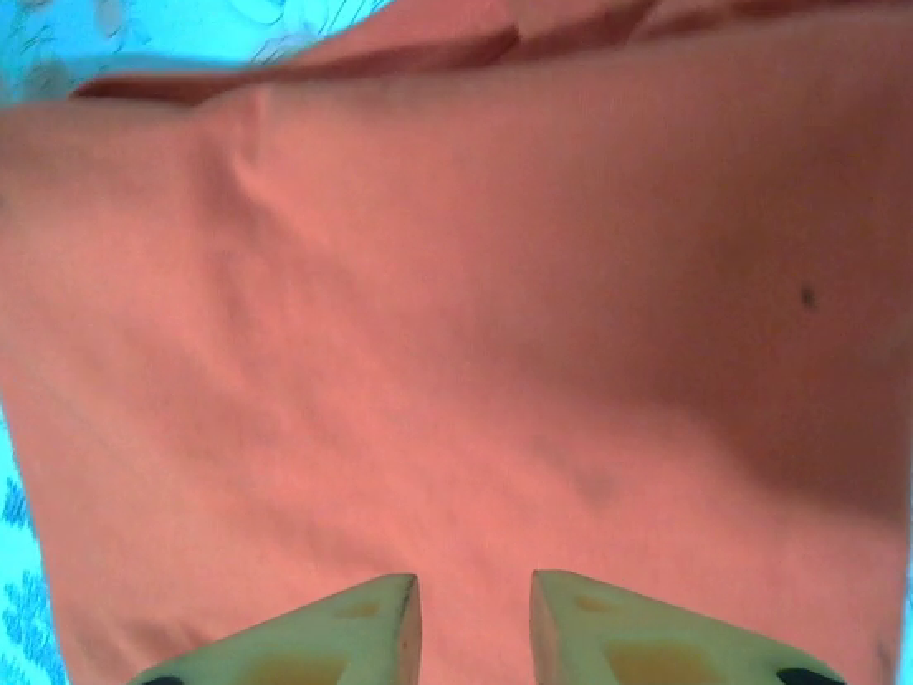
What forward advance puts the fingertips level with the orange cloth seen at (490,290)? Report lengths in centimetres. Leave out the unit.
6.1
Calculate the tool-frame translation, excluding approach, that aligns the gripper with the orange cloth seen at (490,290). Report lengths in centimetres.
right 0.4, up 2.6
